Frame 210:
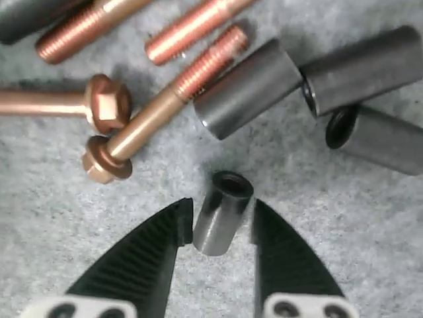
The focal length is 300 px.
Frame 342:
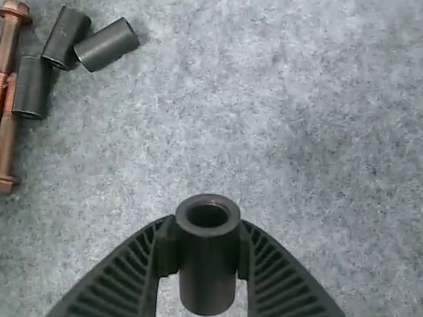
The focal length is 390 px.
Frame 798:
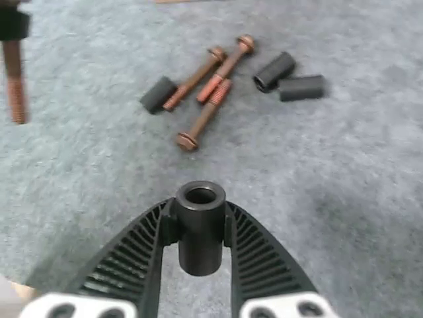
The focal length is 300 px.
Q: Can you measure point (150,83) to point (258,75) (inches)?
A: Around 4.3 inches.
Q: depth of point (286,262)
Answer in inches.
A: Around 3.6 inches.
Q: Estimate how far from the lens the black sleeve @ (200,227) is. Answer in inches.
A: Around 4.6 inches.
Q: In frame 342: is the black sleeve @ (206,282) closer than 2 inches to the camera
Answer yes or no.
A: No.
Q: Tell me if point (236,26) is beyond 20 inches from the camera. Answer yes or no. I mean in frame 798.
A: No.
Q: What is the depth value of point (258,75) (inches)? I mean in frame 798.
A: Around 9.6 inches.
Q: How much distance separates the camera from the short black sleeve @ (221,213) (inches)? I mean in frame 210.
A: Around 4.5 inches.
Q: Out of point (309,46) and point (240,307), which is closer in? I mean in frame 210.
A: Point (309,46).
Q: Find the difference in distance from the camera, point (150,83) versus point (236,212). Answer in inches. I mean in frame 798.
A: Around 6.6 inches.
